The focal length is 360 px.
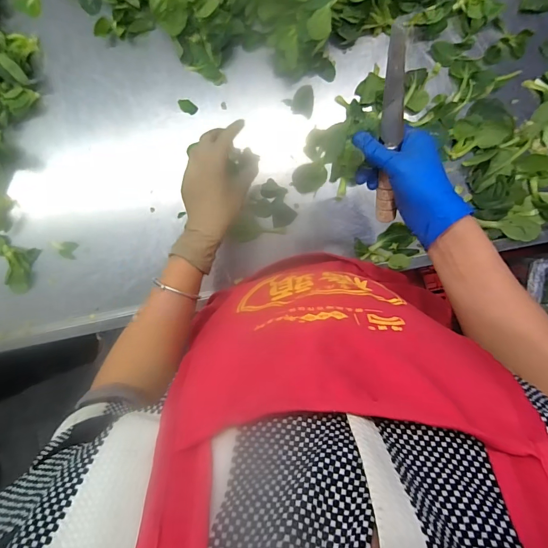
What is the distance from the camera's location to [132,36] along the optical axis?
0.556 m

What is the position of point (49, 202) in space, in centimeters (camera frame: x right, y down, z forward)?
(-37.1, -11.8, 57.8)

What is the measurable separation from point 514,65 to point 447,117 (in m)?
0.127

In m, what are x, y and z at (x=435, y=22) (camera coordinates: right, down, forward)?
(0.231, -0.362, 0.514)

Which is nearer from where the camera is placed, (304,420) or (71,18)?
(304,420)

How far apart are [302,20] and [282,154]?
0.586 feet

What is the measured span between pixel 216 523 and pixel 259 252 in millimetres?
561

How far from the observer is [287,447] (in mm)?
187

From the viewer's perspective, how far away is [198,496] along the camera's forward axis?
0.173 meters

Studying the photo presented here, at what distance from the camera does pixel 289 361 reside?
223 millimetres

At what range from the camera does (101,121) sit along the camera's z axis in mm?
560

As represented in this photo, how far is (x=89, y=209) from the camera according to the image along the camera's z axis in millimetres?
573

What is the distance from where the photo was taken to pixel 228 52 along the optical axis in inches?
21.47

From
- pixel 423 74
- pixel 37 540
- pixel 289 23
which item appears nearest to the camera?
pixel 37 540

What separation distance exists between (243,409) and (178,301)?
0.258 m

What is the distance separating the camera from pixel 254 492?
171mm

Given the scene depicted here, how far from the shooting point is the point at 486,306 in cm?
36.7

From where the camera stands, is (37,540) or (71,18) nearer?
(37,540)

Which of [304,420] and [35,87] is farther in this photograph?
[35,87]

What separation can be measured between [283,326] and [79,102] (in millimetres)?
533

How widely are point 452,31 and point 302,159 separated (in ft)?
0.950

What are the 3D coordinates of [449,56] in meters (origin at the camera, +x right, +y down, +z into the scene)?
(0.264, -0.328, 0.541)

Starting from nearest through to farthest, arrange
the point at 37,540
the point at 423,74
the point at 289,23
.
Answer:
the point at 37,540
the point at 289,23
the point at 423,74
